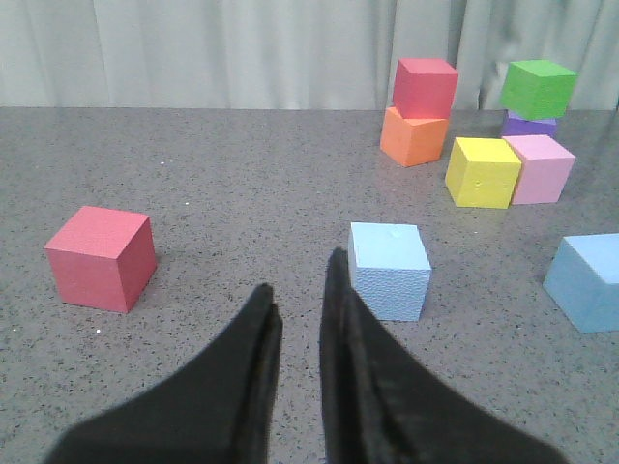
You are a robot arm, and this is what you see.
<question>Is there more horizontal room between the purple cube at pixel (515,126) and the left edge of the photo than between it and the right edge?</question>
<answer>yes</answer>
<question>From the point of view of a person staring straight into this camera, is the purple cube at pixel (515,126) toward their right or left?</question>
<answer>left</answer>
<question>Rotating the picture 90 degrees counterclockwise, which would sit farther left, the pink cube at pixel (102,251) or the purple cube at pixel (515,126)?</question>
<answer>the purple cube</answer>
